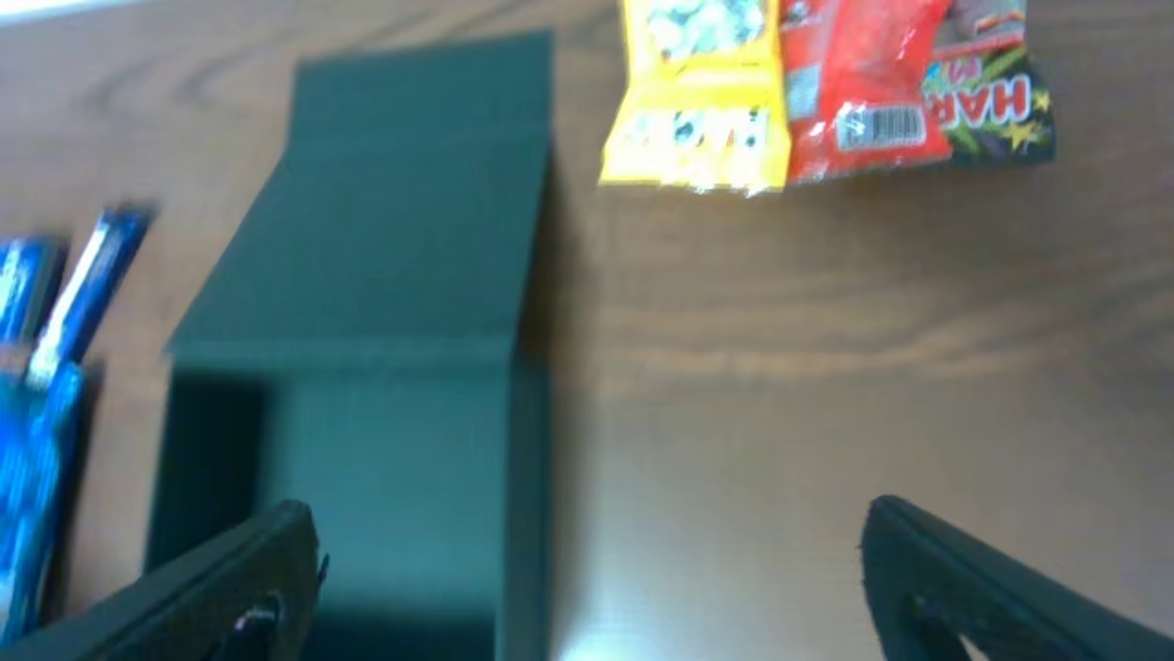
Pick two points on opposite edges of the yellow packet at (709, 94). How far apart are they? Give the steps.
True size ~ 9.5 cm
Edges: (628, 91), (783, 97)
Apparent size = sqrt((783 - 628)**2 + (97 - 91)**2) = 155 px
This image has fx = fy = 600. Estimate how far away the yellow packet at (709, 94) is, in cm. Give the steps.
Distance from the camera = focal length * true size / apparent size = 600 * 9.5 / 155 = 36.8 cm
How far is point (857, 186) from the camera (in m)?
0.360
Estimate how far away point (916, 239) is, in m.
0.347
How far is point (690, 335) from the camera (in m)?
0.358
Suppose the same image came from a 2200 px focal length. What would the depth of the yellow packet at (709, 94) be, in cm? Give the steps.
Distance from the camera = focal length * true size / apparent size = 2200 * 9.5 / 155 = 134.8 cm
